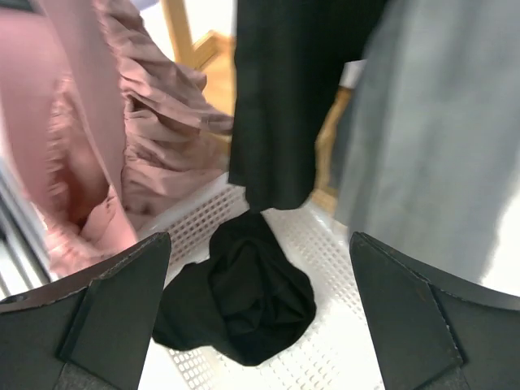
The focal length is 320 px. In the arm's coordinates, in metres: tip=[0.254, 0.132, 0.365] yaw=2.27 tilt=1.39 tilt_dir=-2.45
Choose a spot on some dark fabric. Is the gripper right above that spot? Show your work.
Dark fabric: pixel (242, 302)
Going straight down, the gripper lands at: (256, 326)
Error right in the image ≈ -0.017 m
Error up in the image ≈ 0.022 m
Image right, in the arm's axes = (cos(yaw), sin(yaw)) = (cos(2.27), sin(2.27)) = (-0.644, 0.765)
Image up, in the arm's axes = (-sin(yaw), cos(yaw)) = (-0.765, -0.644)
Move = error right × image right + error up × image up = -0.017 × (-0.644, 0.765) + 0.022 × (-0.765, -0.644) = (-0.006, -0.027) m
Goal = tip + move = (0.254, 0.132) + (-0.006, -0.027) = (0.248, 0.105) m
Length of the move = √((-0.006)² + (-0.027)²) = 0.028 m
Lined up (within 0.02 m)? 0.028 ≥ 0.02, so no
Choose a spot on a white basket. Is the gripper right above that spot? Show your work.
White basket: pixel (333, 357)
Going straight down, the gripper lands at: (256, 326)
Error right in the image ≈ 0.108 m
Error up in the image ≈ -0.030 m
Image right, in the arm's axes = (cos(yaw), sin(yaw)) = (cos(2.27), sin(2.27)) = (-0.644, 0.765)
Image up, in the arm's axes = (-sin(yaw), cos(yaw)) = (-0.765, -0.644)
Move = error right × image right + error up × image up = 0.108 × (-0.644, 0.765) + (-0.030) × (-0.765, -0.644) = (-0.047, 0.102) m
Goal = tip + move = (0.254, 0.132) + (-0.047, 0.102) = (0.207, 0.234) m
Length of the move = √((-0.047)² + 0.102²) = 0.112 m
Lined up (within 0.02 m)? 0.112 ≥ 0.02, so no
